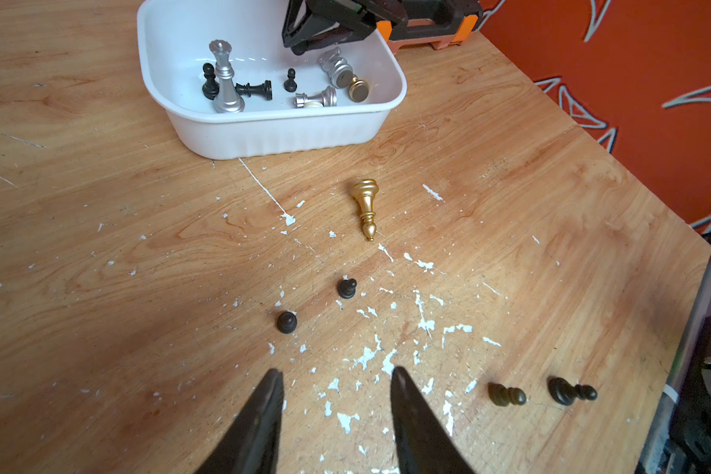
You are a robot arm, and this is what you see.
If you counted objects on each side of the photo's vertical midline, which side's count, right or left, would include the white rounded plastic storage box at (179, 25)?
Left
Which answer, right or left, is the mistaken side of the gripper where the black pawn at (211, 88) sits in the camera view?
Right
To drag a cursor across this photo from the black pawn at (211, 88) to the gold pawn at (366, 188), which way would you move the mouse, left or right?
Right
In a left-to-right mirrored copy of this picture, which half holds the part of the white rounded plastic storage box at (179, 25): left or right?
Right
